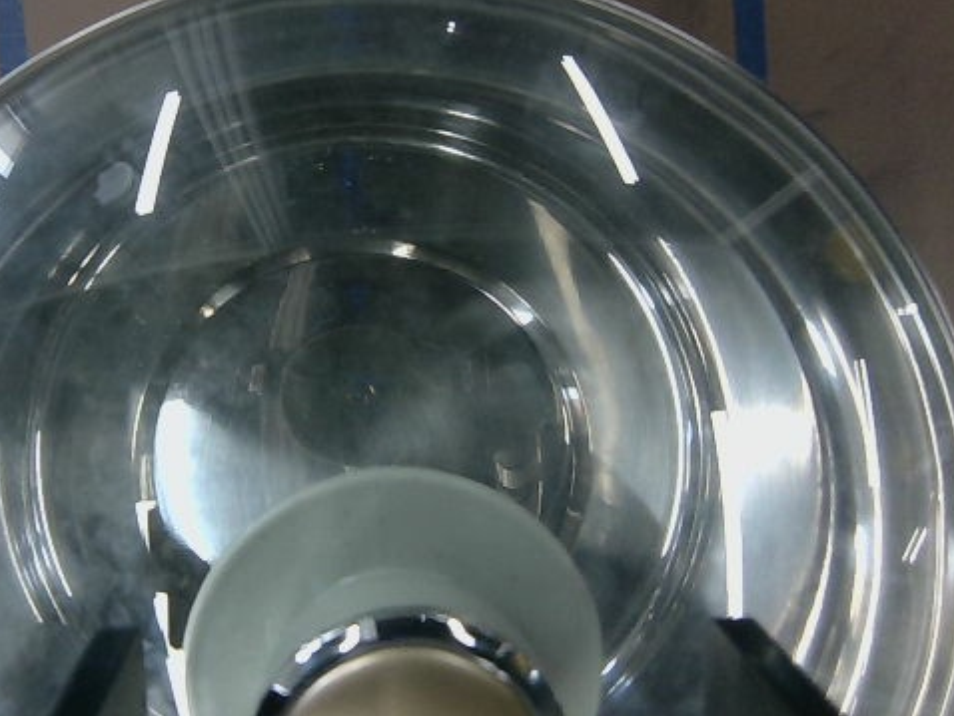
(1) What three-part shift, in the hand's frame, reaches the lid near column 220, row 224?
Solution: Looks like 45 mm to the left, 72 mm up and 82 mm forward.
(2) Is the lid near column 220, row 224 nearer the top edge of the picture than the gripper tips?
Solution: Yes.
